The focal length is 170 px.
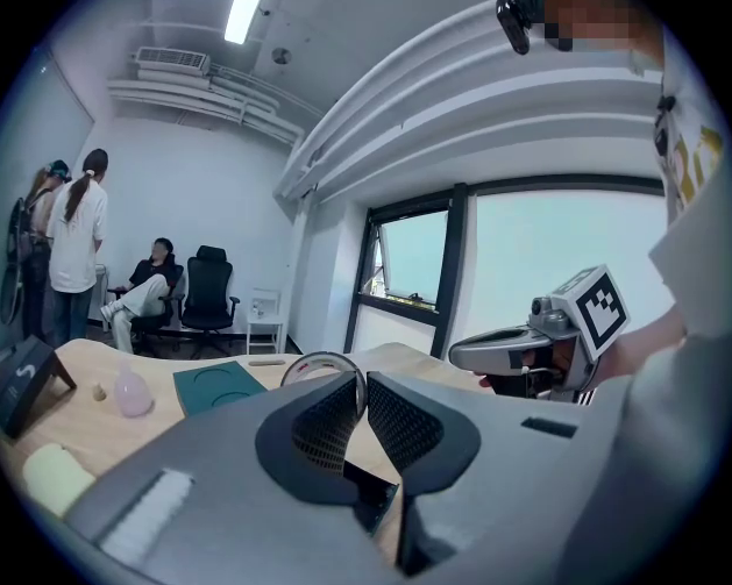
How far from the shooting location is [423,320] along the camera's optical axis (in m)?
1.172

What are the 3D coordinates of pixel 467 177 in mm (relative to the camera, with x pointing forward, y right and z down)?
(897, 640, -724)

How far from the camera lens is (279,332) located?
1942 mm

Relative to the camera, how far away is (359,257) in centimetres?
171.3

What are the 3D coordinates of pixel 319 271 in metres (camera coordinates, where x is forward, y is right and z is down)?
(1.816, -0.494, -0.222)

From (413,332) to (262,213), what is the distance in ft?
7.464

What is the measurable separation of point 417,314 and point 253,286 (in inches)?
80.32

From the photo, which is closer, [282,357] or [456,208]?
[282,357]

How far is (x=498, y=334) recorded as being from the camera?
182 mm

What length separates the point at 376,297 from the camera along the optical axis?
5.063 ft

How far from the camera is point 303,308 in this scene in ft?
6.906

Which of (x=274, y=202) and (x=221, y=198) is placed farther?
(x=274, y=202)

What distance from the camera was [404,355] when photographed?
79.2 cm

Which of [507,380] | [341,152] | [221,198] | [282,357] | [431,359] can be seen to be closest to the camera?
[507,380]

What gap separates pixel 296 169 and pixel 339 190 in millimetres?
515

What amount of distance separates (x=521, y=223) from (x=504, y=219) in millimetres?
109

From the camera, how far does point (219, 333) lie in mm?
1814

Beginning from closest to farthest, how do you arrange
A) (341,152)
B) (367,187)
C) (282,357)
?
1. (282,357)
2. (341,152)
3. (367,187)

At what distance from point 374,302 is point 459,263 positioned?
80.1 cm

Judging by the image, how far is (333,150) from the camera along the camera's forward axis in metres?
1.127

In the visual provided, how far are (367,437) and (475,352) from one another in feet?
0.953

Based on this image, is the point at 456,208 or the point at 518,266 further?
the point at 456,208

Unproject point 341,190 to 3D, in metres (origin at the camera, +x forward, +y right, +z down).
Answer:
(1.683, -0.257, -1.083)
